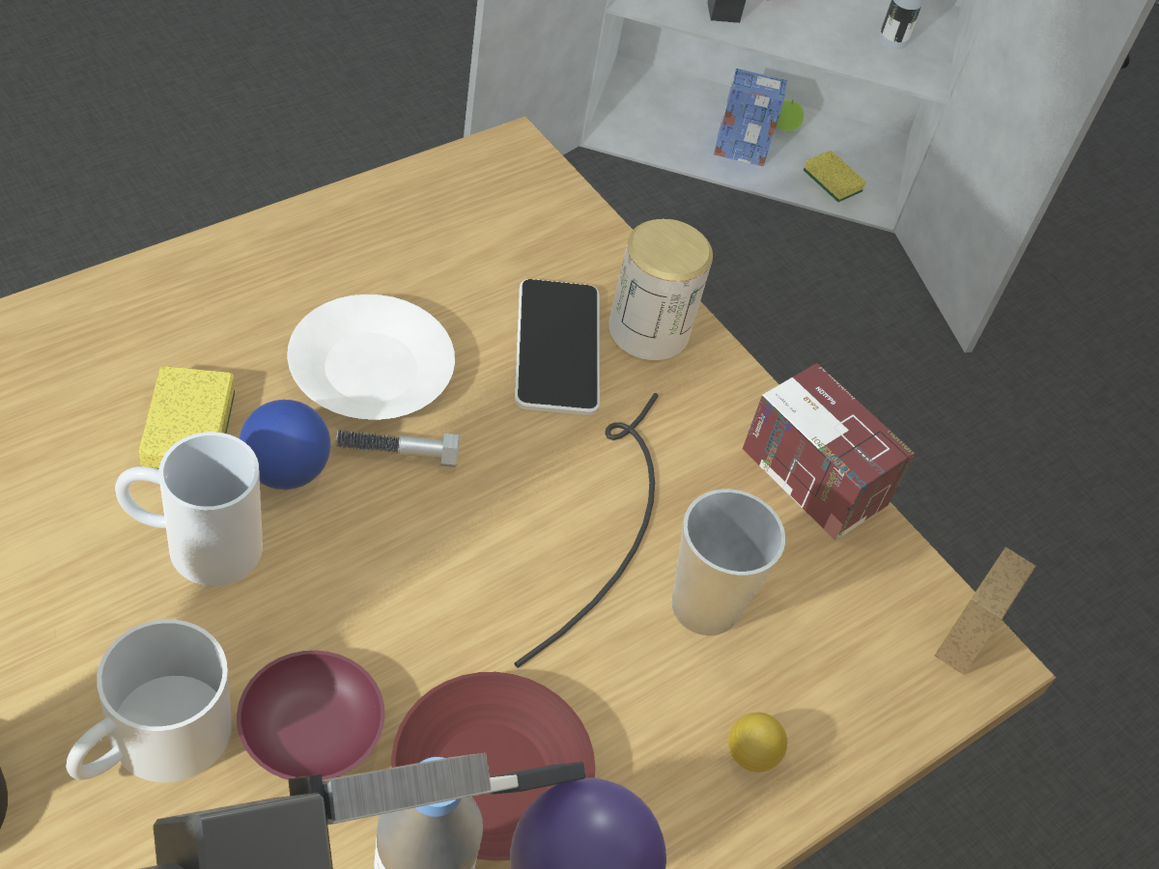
Looking through the camera, the bottle at (430,836) is about 83.9 cm away.
Looking through the camera, the mug at (200,530) is about 105.4 cm away.
Looking through the camera, the ball at (757,742) is about 104.9 cm away.
